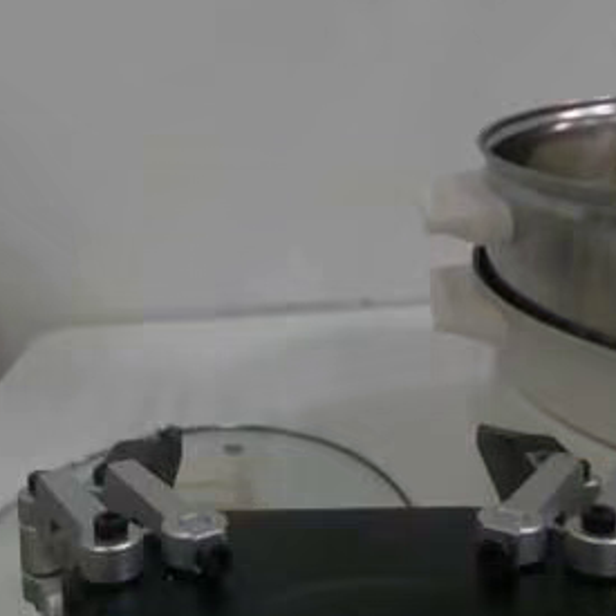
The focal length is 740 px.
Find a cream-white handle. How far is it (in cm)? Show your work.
Location: (462, 211)
Endpoints: (424, 208), (509, 208)
Apparent size = 509 − 424 = 85 px
Physical size ≈ 4.5 cm
Depth = focal length × physical size / apparent size = 740 × 4.5 / 85 = 39.2 cm
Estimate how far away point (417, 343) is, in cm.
68.1
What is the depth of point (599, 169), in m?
0.504
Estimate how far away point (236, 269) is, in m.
0.765
